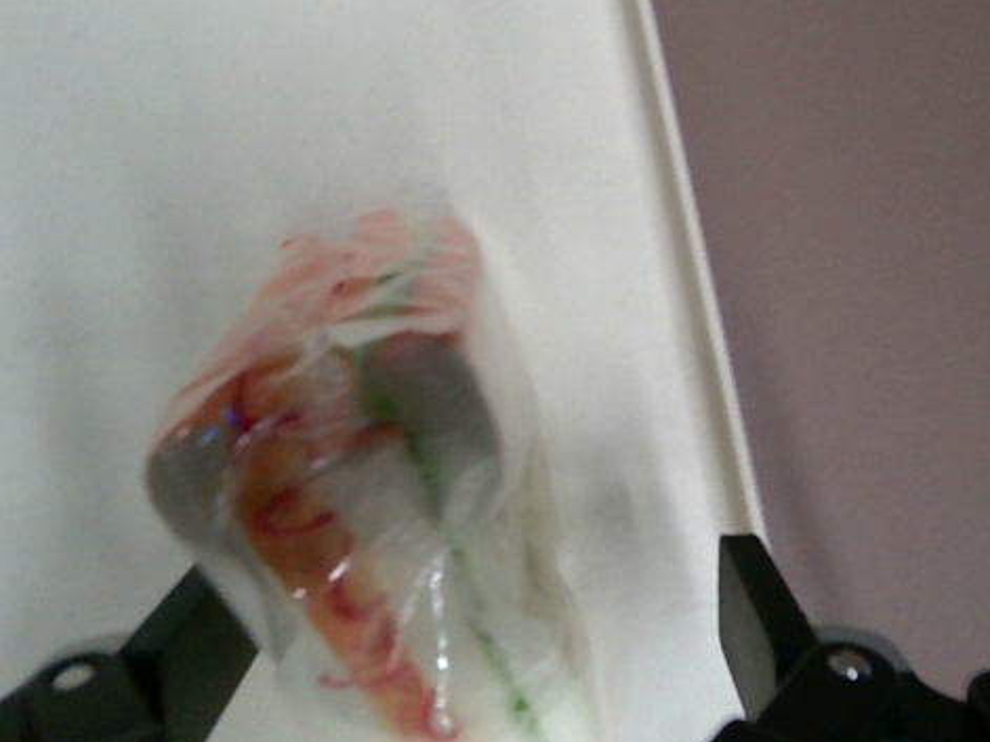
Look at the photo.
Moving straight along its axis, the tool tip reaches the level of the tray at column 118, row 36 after 7.3 cm.
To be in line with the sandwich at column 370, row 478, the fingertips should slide 1.8 cm left.
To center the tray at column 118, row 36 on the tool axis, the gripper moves 10.5 cm left and 10.7 cm up.
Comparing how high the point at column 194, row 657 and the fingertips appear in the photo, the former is lower.
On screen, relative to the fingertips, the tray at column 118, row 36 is higher.
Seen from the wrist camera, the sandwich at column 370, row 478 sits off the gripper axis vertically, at 2.4 cm up.
